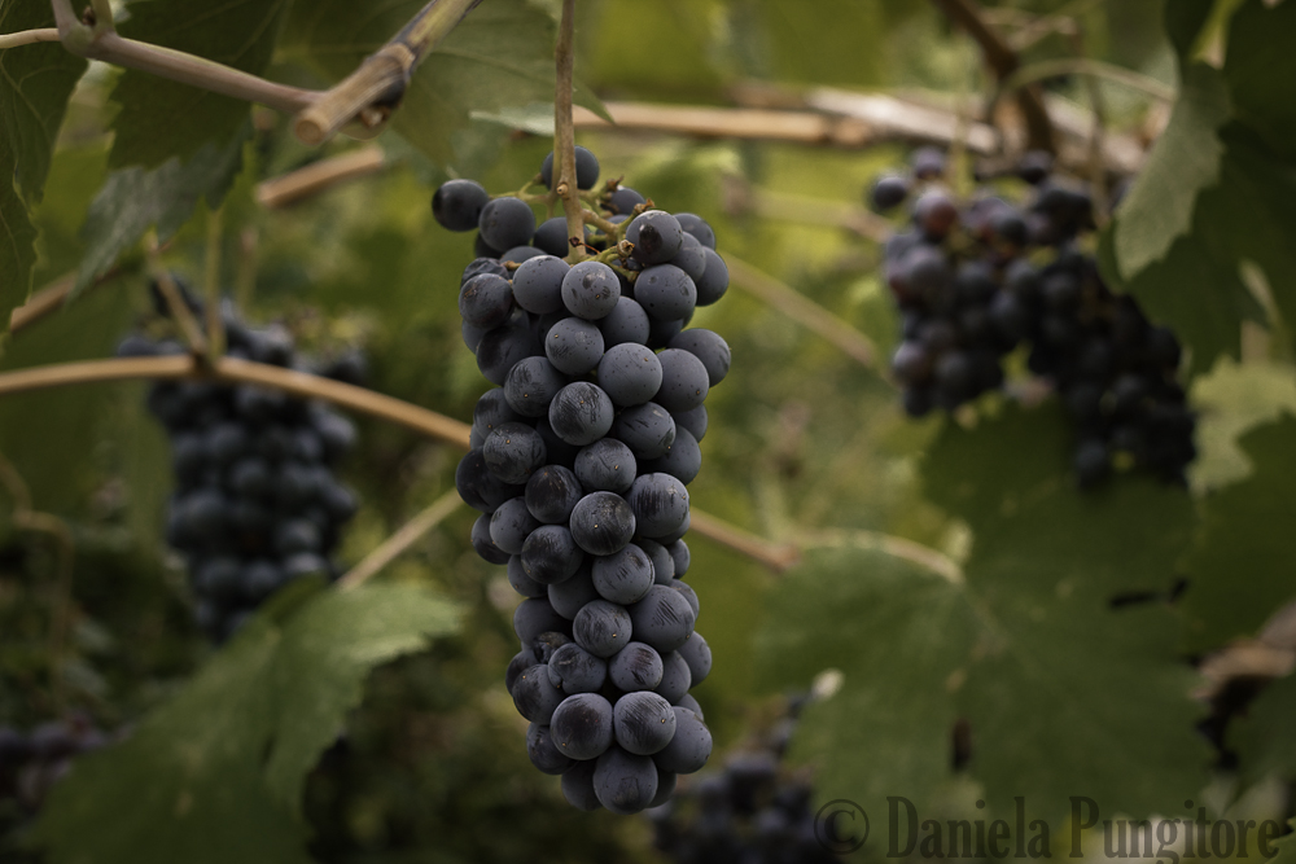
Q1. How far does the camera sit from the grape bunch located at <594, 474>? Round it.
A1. Approximately 12 inches.

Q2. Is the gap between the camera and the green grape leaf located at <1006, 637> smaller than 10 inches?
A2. no

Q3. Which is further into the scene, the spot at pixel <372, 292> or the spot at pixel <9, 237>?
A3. The spot at pixel <372, 292> is further away.

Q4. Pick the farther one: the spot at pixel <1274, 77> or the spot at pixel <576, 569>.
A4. It would be the spot at pixel <1274, 77>.

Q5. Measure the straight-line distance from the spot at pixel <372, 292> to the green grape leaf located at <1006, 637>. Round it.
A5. About 15 inches.

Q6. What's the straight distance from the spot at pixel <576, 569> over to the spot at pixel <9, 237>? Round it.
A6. Close to 7 inches.

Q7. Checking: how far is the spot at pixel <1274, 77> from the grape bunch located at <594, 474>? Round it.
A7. approx 11 inches

